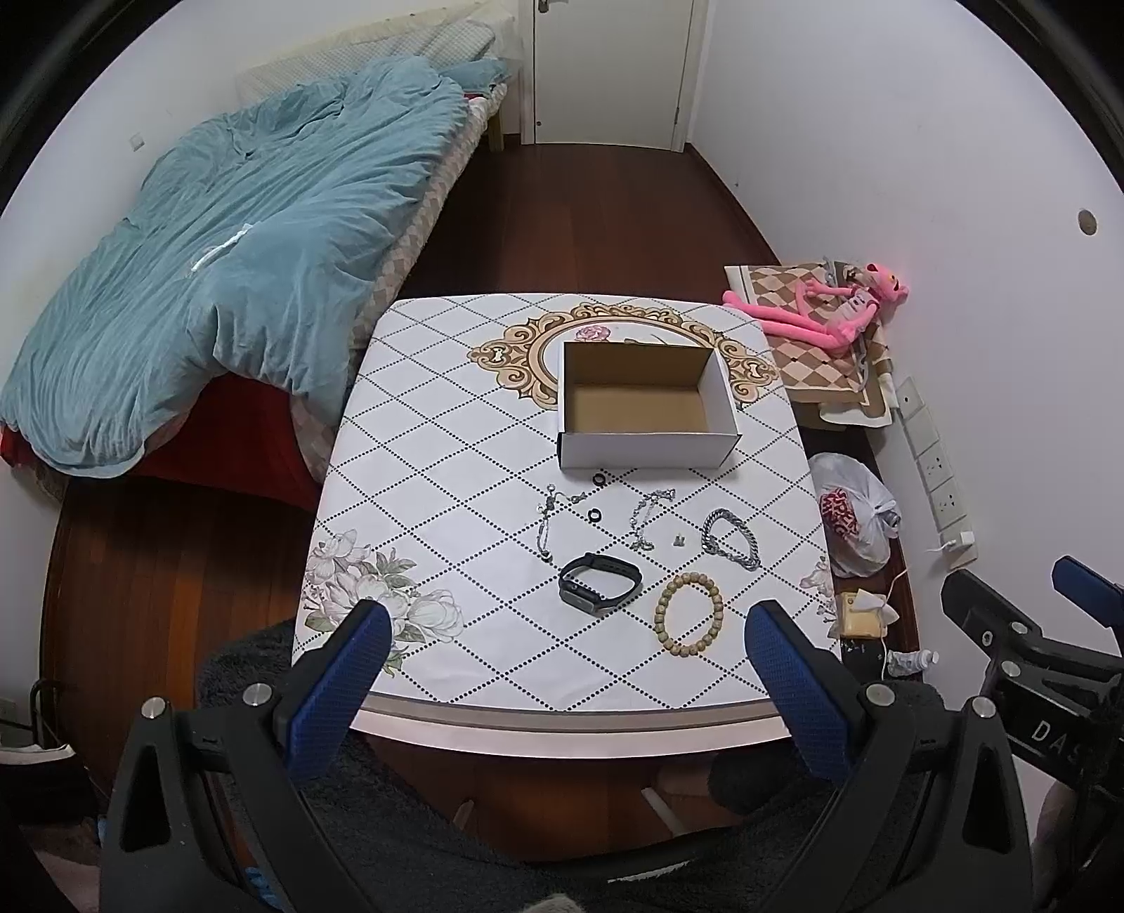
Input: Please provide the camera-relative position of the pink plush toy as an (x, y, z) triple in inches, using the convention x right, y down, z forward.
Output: 28.3, -17.3, 28.8
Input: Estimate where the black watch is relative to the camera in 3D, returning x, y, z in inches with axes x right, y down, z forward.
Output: 0.4, 4.3, 15.3
